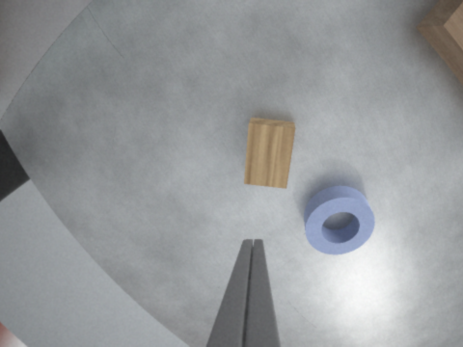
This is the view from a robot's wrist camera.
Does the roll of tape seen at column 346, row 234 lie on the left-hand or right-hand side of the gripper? right
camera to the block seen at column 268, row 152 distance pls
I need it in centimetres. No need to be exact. 19 cm
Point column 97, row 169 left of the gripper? yes
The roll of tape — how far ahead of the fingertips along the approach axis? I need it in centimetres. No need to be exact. 10 cm
